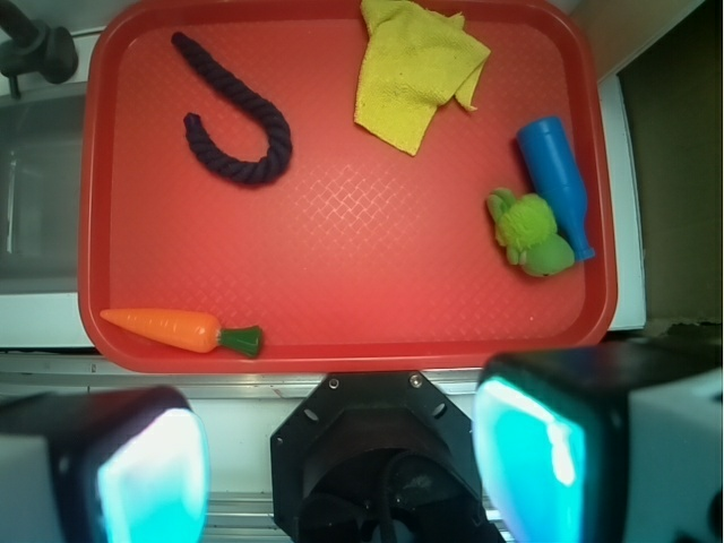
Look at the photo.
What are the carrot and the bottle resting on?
They are resting on a red plastic tray with a raised rim.

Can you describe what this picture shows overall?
A tray with raised edges holds a yellow cloth, a dark twisted rope-like piece, a toy carrot, a blue bottle and a small green plush toy. Along the bottom of the view are dark gripper parts with glowing cyan pads. Part of a grey basin shows at the left, and a brown box-like area shows at the right.

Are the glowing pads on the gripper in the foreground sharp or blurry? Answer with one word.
Blurry

What's the straight distance from the crumpled yellow cloth at (413, 74) over to the spot at (503, 77)? Use a full sentence.
The distance separating the crumpled yellow cloth at (413, 74) and the spot at (503, 77) is roughly 8.2cm.

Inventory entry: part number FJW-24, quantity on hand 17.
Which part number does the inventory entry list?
FJW-24

How far back from the lens is the spot at (39, 259)? Use a full sentence.
Looking through the camera, the spot at (39, 259) is about 30.9cm away.

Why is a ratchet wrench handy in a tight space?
It can keep turning a fastener with short back-and-forth swings, without being lifted off and reset each time.

